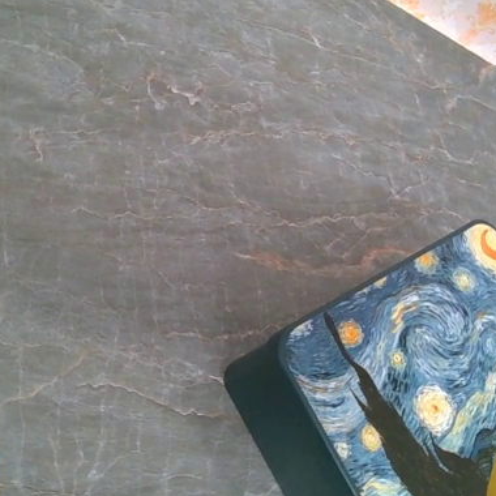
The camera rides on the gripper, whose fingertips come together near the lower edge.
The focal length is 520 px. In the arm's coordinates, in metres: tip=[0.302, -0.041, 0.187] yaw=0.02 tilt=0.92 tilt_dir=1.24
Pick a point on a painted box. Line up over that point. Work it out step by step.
Painted box: pixel (436, 400)
Spot straight below the gripper: (93, 484)
Error right in the picture ~ 0.146 m
Error up in the picture ~ 0.037 m
Picture right, in the arm's axes = (cos(yaw), sin(yaw)) = (cos(0.02), sin(0.02)) = (1.000, 0.020)
Picture up, in the arm's axes = (-sin(yaw), cos(yaw)) = (-0.020, 1.000)
Move = error right * picture right + error up * picture up = 0.146 * (1.000, 0.020) + 0.037 * (-0.020, 1.000) = (0.145, 0.040) m
New position = tip + move = (0.302, -0.041) + (0.145, 0.040) = (0.447, -0.001) m
Length of the move = sqrt(0.145**2 + 0.040**2) = 0.150 m
Lined up to begin with (within 0.02 m)? 0.150 >= 0.02, so no
